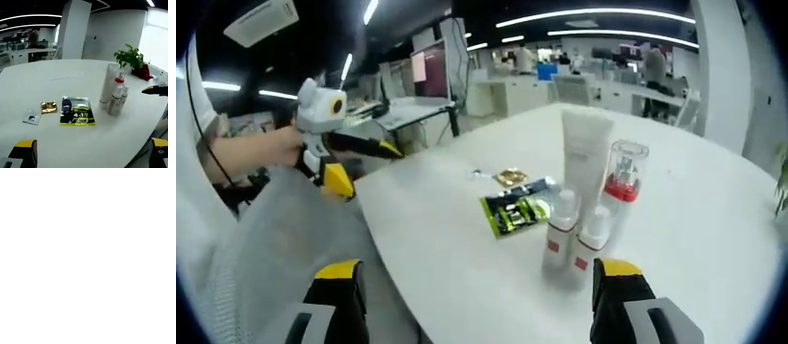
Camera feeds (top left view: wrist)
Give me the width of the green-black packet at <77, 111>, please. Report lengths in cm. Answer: 11.8 centimetres
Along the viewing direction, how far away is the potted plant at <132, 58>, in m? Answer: 0.910 metres
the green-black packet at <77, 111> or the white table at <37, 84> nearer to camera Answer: the green-black packet
